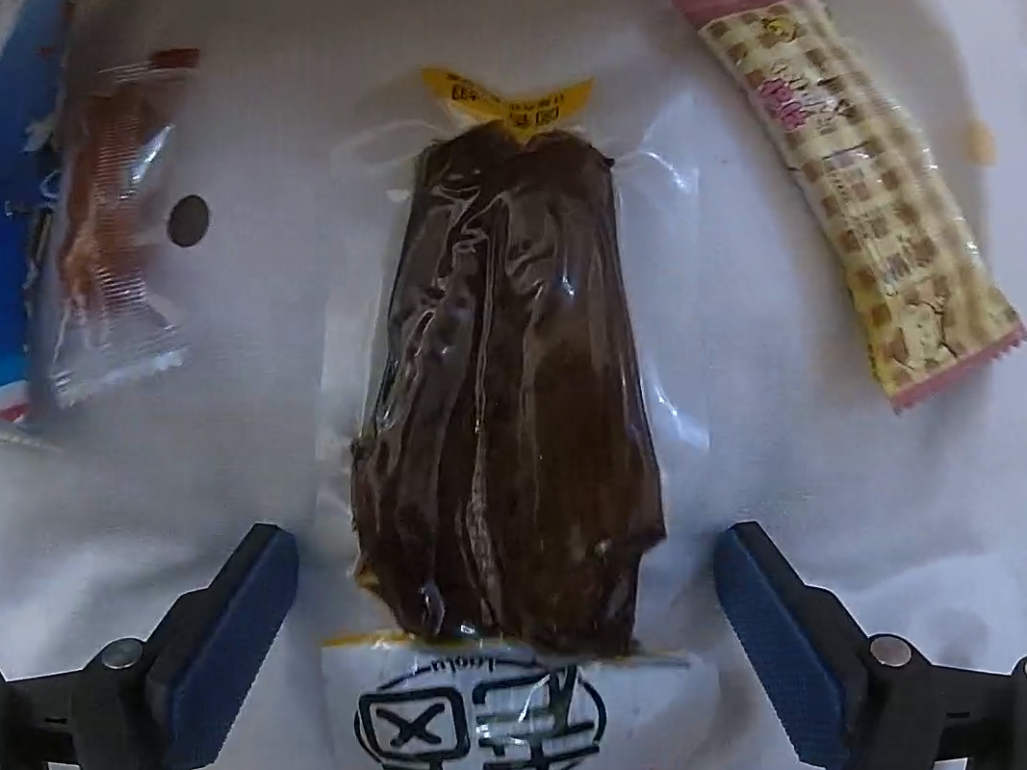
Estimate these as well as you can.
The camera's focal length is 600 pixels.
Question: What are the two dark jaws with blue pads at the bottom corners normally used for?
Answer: They are normally used for gripping and picking up objects.

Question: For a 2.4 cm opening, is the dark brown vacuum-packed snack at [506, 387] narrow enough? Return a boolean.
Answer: False

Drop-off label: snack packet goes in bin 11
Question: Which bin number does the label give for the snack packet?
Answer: The label says the snack packet goes in bin 11.

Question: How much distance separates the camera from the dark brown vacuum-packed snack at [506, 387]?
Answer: 9.1 cm.

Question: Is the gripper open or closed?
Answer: The gripper is open, with its jaws spread apart.

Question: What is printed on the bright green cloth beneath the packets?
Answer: The cloth is white, not green.

